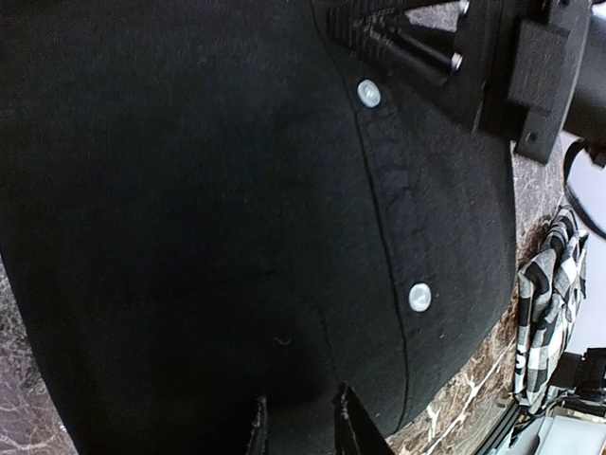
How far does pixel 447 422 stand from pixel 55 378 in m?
0.287

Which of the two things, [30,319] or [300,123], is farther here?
[300,123]

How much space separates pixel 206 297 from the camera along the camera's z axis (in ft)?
0.335

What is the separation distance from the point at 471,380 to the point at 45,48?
356mm

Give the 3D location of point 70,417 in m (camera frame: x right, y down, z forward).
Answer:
(-0.076, 0.064, 0.079)

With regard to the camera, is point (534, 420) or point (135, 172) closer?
point (135, 172)

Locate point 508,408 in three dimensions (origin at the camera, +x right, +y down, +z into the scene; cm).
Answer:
(29.1, 24.3, 32.8)

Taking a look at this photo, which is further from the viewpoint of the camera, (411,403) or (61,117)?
(411,403)

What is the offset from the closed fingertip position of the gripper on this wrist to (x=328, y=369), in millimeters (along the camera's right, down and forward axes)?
(11, 1, 27)

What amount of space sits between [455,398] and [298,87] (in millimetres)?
270

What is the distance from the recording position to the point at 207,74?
0.330 feet

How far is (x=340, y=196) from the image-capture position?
0.403ft

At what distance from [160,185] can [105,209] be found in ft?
0.063

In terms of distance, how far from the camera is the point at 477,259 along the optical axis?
174mm

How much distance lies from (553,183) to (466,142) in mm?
344

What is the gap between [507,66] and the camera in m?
0.081

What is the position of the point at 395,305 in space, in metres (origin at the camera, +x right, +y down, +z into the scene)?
(0.043, 0.033, 0.133)

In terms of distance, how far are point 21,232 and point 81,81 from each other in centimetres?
5.0

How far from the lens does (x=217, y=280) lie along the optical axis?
0.104 m

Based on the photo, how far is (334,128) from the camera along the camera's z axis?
12.4 centimetres

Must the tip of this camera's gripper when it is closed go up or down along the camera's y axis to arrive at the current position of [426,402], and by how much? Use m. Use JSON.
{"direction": "down", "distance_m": 0.041}

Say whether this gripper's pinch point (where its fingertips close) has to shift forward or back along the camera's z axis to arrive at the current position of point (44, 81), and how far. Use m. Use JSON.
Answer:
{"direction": "back", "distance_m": 0.018}

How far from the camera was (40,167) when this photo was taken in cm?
7.6

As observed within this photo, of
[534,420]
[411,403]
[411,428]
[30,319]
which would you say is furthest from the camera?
[534,420]

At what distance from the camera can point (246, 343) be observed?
0.350ft

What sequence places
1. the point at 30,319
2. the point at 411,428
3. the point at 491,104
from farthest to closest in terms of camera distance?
the point at 411,428, the point at 491,104, the point at 30,319

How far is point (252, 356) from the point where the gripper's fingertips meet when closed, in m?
0.025
